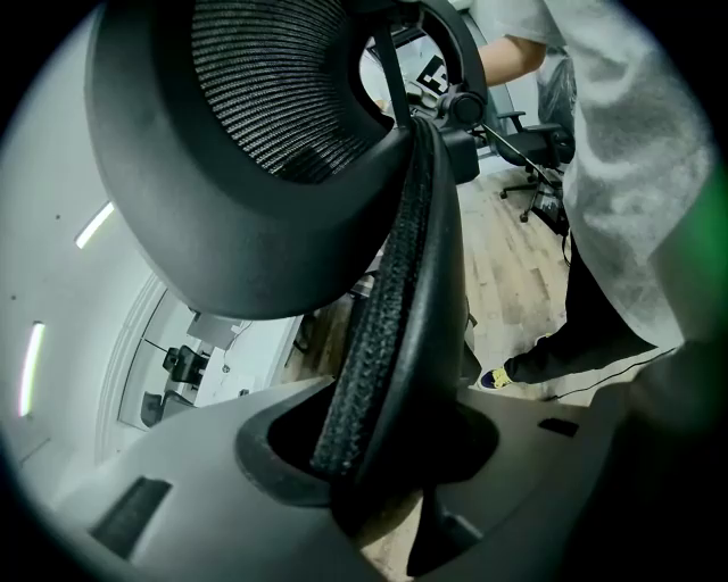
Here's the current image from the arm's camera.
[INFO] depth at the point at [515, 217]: 42 in.
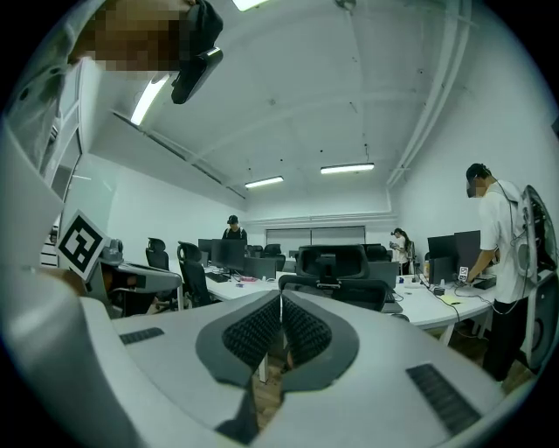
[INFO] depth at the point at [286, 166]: 146 in.
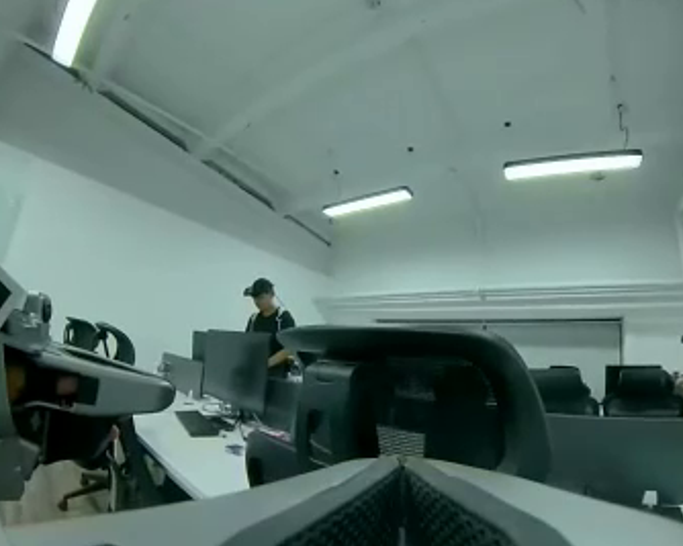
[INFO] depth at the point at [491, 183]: 138 in.
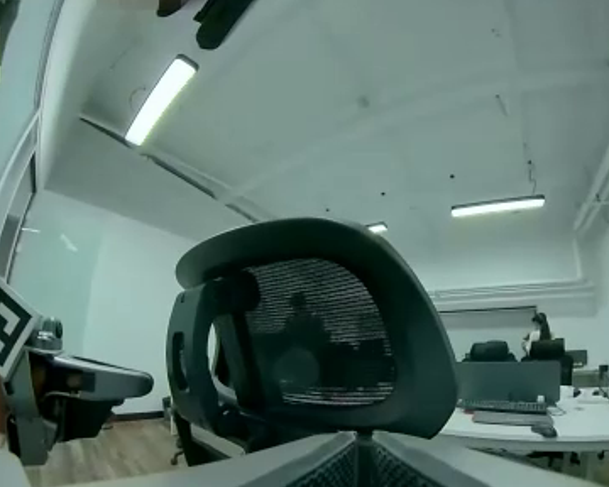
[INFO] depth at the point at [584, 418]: 20 in.
